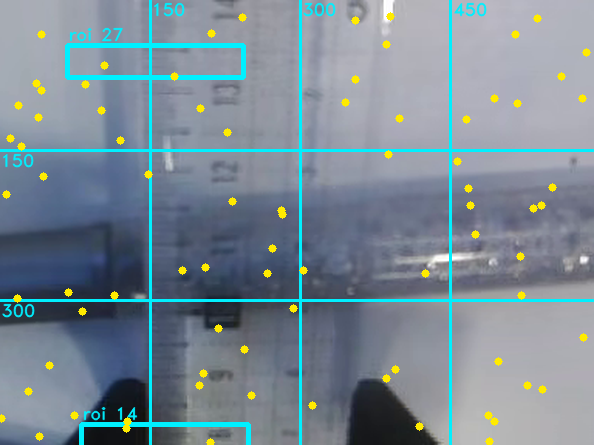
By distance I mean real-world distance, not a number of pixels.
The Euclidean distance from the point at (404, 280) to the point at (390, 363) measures 0.9 in.
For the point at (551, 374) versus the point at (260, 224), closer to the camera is the point at (260, 224).
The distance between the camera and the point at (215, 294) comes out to 4.1 in.
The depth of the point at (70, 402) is 4.7 in.
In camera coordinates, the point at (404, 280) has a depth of 4.3 in.
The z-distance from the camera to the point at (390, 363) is 4.9 in.
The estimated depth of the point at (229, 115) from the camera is 4.0 in.
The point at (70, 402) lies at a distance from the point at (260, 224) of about 1.8 in.
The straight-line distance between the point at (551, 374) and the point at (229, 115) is 2.8 in.
